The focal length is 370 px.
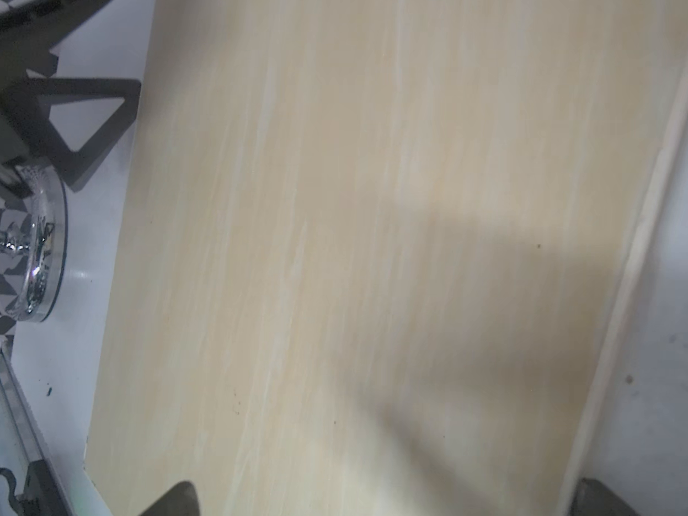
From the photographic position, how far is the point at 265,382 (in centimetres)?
16.1

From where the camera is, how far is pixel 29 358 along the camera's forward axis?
42.4 centimetres

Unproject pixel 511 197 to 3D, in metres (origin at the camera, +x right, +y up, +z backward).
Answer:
(0.047, 0.015, -0.105)

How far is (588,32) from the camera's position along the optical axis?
0.322 feet

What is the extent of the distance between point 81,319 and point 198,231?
201mm

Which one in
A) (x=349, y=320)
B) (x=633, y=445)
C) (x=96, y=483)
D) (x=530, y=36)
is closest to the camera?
(x=633, y=445)

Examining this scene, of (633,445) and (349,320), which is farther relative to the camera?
(349,320)

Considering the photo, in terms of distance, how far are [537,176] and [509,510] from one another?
86 millimetres

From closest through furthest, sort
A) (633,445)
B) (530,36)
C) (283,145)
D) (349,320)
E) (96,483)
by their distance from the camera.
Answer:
(633,445)
(530,36)
(349,320)
(283,145)
(96,483)

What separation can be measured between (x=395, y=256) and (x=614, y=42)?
7.7 cm

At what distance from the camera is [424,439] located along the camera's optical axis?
0.11 m

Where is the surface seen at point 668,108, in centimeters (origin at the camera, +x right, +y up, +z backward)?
(7.6, 3.2, -8.7)

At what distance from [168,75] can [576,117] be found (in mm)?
238

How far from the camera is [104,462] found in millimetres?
259

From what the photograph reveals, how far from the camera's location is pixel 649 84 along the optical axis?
8.9 cm

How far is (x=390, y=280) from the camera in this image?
127mm

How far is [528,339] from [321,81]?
12.1 centimetres

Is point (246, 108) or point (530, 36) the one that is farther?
point (246, 108)

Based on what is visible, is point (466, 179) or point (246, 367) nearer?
point (466, 179)

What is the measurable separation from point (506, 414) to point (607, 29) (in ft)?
0.32

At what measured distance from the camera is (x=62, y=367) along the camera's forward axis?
0.35 metres

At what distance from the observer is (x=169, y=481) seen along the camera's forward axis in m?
0.20

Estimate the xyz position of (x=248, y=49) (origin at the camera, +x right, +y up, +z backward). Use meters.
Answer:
(-0.047, 0.096, -0.192)
